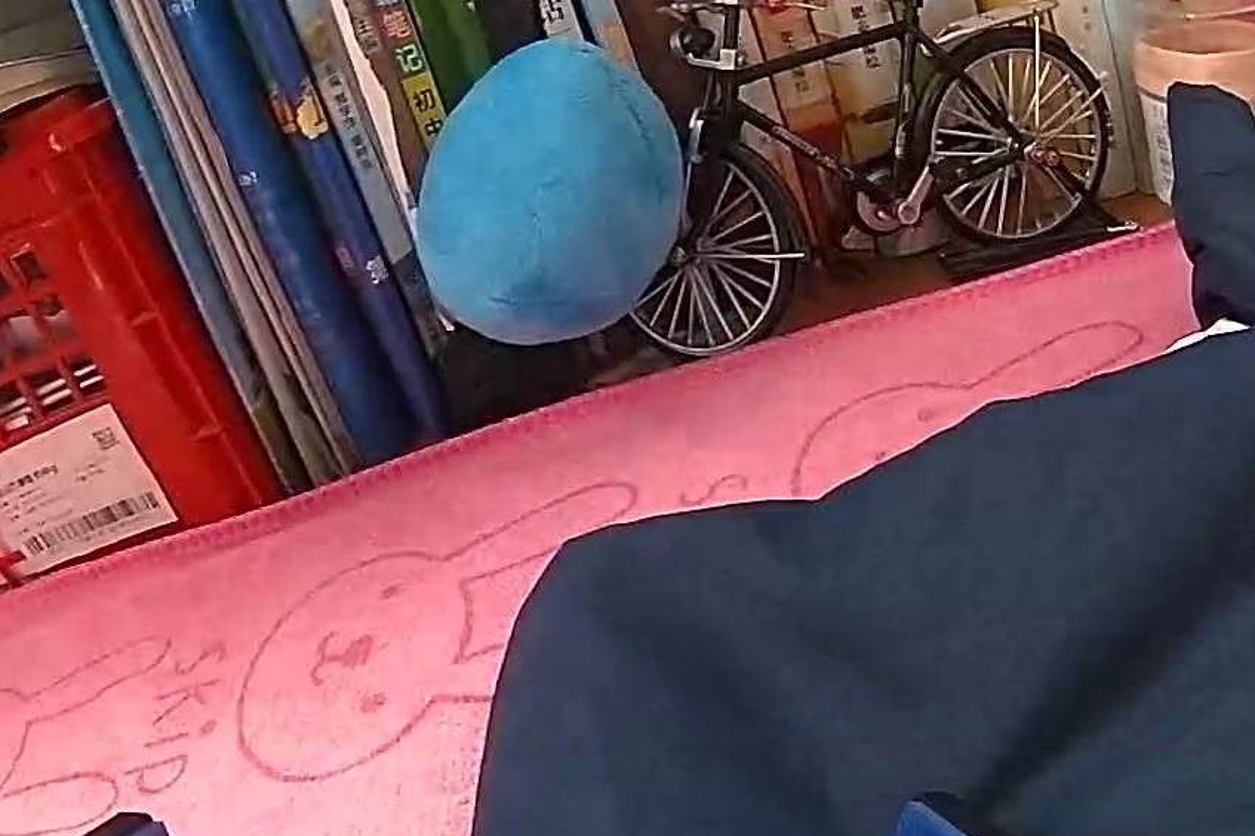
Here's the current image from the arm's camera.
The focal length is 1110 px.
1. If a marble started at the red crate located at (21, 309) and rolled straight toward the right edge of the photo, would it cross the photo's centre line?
yes
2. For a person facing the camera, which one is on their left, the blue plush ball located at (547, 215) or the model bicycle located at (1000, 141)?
the model bicycle
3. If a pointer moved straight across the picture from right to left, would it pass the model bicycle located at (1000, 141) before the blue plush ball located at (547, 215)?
yes
